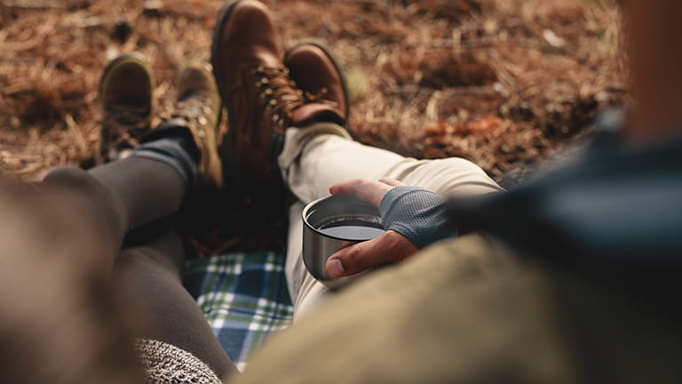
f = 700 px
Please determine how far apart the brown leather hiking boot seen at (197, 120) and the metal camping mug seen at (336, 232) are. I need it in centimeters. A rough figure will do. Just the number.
69
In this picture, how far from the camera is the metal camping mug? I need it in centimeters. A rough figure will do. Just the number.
70
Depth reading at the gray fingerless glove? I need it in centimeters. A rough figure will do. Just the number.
65
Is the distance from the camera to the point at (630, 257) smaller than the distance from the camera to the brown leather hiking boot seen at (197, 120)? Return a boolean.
true
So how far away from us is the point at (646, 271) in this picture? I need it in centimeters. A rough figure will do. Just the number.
39
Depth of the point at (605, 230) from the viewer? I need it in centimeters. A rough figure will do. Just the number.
40
